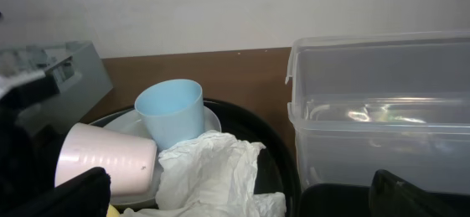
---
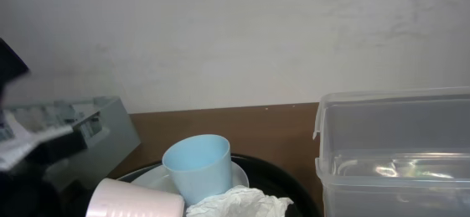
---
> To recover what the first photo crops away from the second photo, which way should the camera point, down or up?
up
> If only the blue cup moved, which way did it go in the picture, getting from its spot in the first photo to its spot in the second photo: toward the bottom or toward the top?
toward the bottom
